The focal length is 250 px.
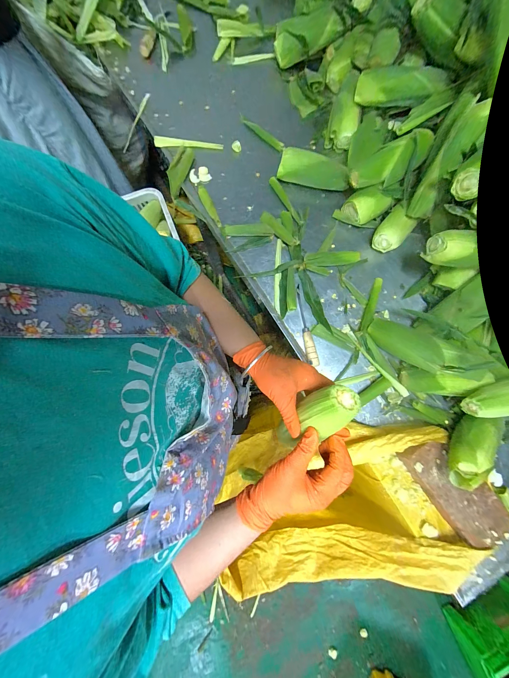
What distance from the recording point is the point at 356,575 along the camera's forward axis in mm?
584

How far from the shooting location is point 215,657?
1.17 metres

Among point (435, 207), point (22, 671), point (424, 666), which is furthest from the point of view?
point (424, 666)

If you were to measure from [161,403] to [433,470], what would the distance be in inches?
23.49

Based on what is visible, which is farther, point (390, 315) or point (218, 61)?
point (218, 61)

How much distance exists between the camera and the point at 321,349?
24.36 inches

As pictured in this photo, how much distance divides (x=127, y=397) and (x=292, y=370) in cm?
22.1

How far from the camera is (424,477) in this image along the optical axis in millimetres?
525

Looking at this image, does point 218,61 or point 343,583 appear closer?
point 218,61

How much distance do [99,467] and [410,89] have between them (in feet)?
3.00

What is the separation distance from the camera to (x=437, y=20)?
1.608 ft

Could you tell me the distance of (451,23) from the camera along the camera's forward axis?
1.590ft

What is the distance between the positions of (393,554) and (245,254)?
31.17 inches

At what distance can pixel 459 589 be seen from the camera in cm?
54.1

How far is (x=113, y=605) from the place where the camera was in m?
0.18

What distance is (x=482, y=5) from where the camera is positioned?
1.485 ft

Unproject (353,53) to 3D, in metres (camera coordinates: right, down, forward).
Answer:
(0.253, -0.733, 0.633)

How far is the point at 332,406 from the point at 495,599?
178.0 cm

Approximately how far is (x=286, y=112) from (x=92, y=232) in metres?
0.79

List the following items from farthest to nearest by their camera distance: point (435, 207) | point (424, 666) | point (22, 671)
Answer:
point (424, 666) → point (435, 207) → point (22, 671)

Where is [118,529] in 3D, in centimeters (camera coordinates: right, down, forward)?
(-9.8, 13.7, 17.8)

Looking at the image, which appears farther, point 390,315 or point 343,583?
point 343,583

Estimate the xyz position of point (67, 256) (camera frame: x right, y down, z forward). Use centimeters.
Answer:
(-13.2, -5.9, 17.5)
